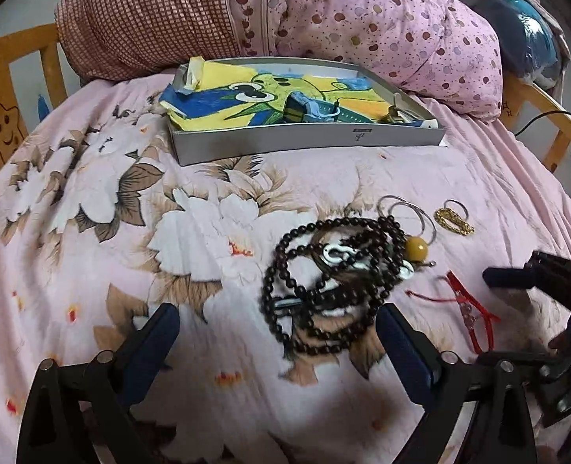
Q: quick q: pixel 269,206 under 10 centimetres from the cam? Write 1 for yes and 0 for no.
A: 0
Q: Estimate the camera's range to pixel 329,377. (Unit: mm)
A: The depth is 101 millimetres.
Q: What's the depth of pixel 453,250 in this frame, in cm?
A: That's 16.4 centimetres.
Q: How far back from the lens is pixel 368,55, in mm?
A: I'd estimate 359 millimetres.
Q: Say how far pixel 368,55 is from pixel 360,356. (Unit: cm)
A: Estimated: 49.5 centimetres.
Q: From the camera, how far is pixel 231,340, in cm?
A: It's about 10.7 centimetres away.
